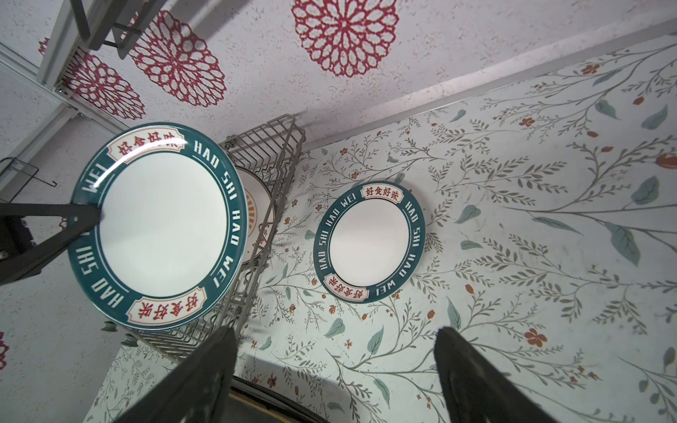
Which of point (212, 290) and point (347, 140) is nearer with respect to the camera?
point (212, 290)

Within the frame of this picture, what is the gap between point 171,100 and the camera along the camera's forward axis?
0.596 meters

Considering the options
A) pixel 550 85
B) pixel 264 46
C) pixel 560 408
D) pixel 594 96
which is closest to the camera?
pixel 560 408

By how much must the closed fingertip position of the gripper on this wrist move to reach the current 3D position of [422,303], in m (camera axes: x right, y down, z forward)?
(0.104, 0.059, 0.189)

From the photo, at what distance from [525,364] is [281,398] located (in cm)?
26.8

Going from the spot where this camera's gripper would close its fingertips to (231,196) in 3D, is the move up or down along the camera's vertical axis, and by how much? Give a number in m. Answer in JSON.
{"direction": "up", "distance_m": 0.059}

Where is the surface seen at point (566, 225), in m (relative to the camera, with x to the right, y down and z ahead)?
(0.238, 0.019, 0.244)

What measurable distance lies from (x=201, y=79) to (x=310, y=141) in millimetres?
272

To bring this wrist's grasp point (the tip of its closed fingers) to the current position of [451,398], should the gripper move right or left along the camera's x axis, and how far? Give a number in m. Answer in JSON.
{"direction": "right", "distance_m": 0.042}

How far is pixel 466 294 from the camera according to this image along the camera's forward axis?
0.863 ft

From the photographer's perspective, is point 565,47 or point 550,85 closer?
point 550,85

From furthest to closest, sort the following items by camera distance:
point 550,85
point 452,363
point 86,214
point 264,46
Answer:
point 264,46 > point 550,85 > point 86,214 > point 452,363

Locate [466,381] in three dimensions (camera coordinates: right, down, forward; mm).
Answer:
(41, 52, 74)

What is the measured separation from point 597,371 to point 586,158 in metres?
0.200

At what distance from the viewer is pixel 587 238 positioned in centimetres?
23.0

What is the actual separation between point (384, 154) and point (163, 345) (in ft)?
1.587

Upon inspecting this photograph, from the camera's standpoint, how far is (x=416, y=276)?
300 millimetres

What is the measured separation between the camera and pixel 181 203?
0.770 feet

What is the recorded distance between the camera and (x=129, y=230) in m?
0.237

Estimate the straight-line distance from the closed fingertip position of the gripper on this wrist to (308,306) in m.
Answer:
0.293

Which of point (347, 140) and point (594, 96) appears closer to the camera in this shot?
point (594, 96)

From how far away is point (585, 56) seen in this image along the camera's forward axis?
32.3cm

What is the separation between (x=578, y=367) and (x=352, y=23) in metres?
0.476

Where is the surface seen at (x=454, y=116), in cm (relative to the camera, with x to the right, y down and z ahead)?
(19.3, -13.6, 38.5)

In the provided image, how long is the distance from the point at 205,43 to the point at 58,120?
0.495 metres

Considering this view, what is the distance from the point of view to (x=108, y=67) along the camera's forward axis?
1.787 ft

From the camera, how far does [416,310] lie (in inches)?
11.17
